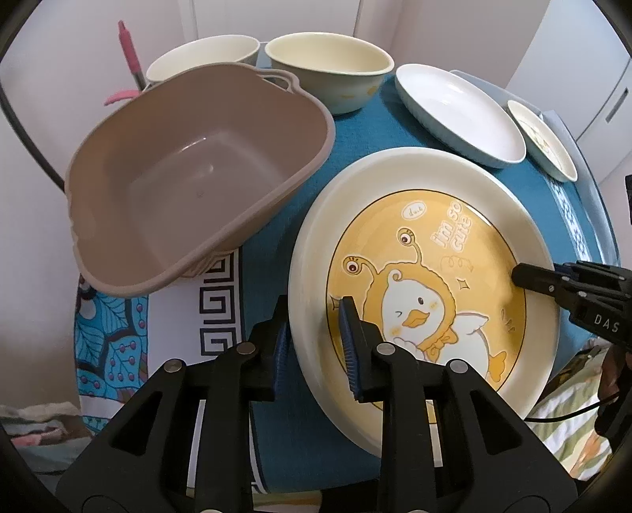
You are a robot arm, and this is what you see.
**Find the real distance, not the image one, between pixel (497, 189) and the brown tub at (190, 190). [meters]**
0.249 m

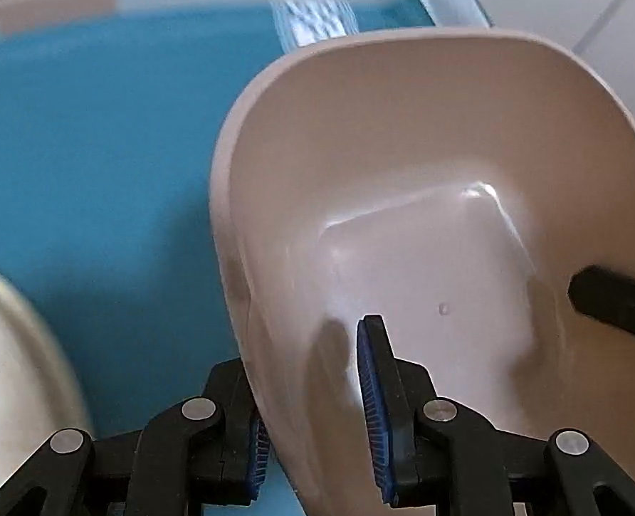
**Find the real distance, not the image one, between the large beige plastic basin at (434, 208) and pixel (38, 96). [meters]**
0.326 m

